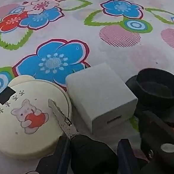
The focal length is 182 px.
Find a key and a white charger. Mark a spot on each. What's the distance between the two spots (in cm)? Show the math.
Key: at (93, 162), depth ≈ 10.5 cm
White charger: at (102, 93), depth ≈ 13.1 cm
Gap across the image ≈ 4.3 cm
Depth gap = 13.1 - 10.5 = 2.6 cm
Distance = √(gap across the image² + depth gap²) = √(4.3² + 2.6²) = 5.0 cm
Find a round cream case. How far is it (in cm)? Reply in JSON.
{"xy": [28, 120], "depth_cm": 13.4}
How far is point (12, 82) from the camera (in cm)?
16.6
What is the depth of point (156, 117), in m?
0.10
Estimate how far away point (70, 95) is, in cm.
14.3
